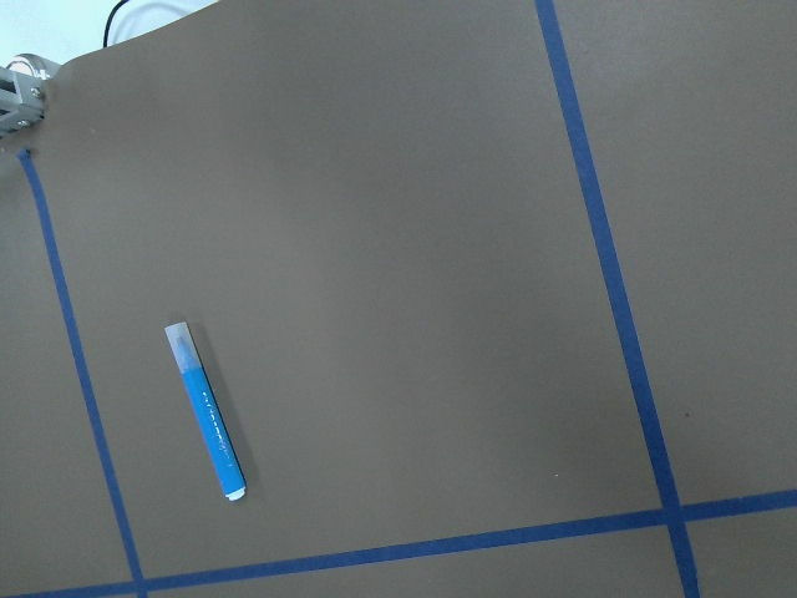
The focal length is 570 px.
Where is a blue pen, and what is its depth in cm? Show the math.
Location: (194, 380)
Endpoints: (175, 323), (238, 498)
Size in pixels = √((238 - 175)² + (498 - 323)²) = 186 px
Real size ≈ 13.3 cm
Distance = focal length × real size / size in pixels = 570 × 13.3 / 186 = 40.8 cm
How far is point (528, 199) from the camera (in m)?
0.35
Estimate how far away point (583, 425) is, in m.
0.35
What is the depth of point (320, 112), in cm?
38.8
